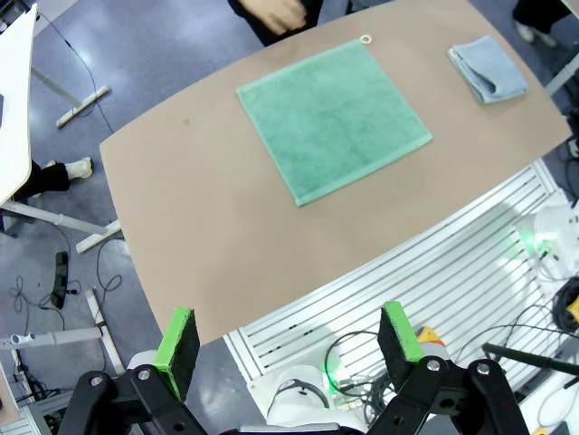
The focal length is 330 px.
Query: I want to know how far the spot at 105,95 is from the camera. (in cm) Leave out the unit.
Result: 189.9
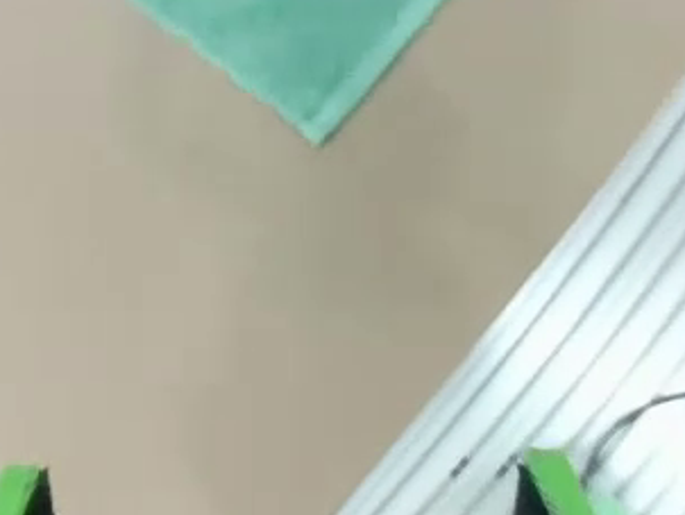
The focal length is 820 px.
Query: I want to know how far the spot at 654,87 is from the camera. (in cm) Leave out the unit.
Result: 52.4
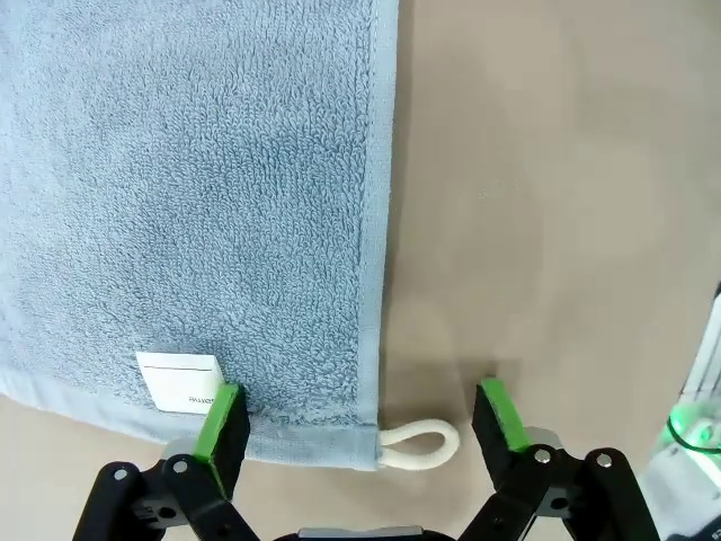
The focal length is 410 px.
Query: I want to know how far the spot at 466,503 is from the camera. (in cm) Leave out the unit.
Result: 16.4
